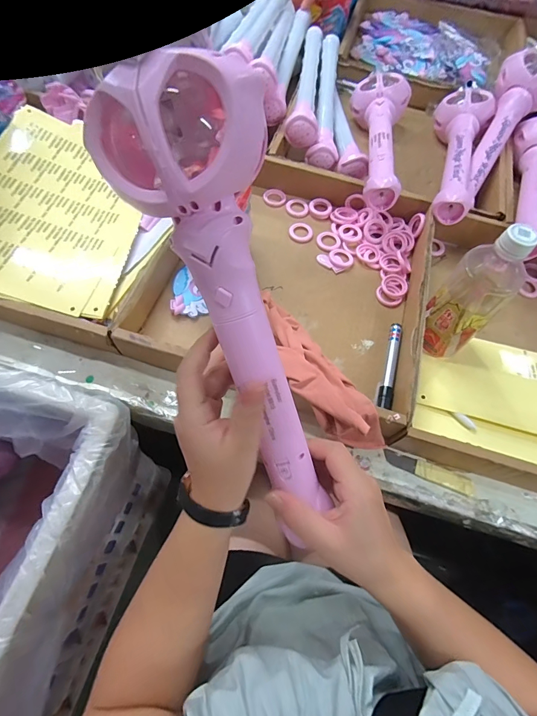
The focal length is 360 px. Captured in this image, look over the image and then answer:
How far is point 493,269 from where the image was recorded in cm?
42.1

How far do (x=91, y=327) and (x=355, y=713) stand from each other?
40.8 centimetres

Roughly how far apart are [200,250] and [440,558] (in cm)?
116.4

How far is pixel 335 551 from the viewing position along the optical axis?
0.267m

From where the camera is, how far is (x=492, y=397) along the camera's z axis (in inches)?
18.03

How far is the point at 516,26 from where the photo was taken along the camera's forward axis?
83.6cm

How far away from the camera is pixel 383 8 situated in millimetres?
872

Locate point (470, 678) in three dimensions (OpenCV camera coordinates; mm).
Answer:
(140, 222, 252)

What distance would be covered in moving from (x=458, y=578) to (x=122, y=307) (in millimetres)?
1129

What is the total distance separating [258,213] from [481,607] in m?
1.132

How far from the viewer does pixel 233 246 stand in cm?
21.8

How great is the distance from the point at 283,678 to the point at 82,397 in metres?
0.317

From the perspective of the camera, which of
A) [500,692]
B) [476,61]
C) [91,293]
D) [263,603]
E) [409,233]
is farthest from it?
[476,61]

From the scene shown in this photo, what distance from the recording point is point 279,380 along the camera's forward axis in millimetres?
252

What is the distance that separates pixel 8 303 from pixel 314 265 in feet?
1.290

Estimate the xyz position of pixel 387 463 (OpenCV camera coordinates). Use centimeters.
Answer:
(13.9, 12.3, 42.4)

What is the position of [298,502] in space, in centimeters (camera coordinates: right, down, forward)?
(2.3, 10.9, 27.5)

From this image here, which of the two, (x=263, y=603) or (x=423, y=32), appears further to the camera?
(x=423, y=32)

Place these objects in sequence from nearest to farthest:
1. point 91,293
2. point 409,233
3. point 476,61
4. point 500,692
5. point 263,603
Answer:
point 500,692 < point 263,603 < point 91,293 < point 409,233 < point 476,61

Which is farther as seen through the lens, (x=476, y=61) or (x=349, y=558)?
(x=476, y=61)

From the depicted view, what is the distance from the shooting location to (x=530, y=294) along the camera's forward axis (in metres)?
0.542

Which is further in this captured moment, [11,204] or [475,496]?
[11,204]

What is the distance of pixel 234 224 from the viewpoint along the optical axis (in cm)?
21.3
